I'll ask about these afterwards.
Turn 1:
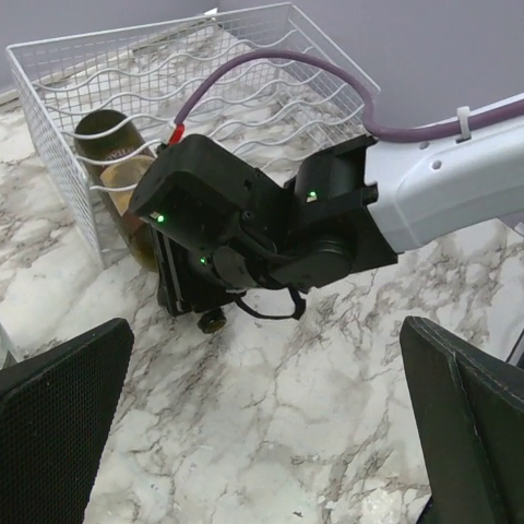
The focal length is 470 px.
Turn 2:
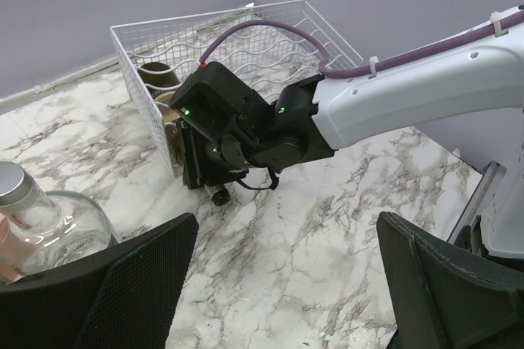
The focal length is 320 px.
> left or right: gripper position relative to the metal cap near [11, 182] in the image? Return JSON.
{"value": "right"}
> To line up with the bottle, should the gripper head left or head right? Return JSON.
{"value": "left"}
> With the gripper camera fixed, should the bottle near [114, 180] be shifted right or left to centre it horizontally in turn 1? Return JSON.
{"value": "right"}
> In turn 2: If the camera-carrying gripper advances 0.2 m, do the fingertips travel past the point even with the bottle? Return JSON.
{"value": true}
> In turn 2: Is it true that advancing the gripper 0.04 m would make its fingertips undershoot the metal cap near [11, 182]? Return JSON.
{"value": true}
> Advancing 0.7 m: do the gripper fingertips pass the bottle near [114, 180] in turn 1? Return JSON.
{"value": true}
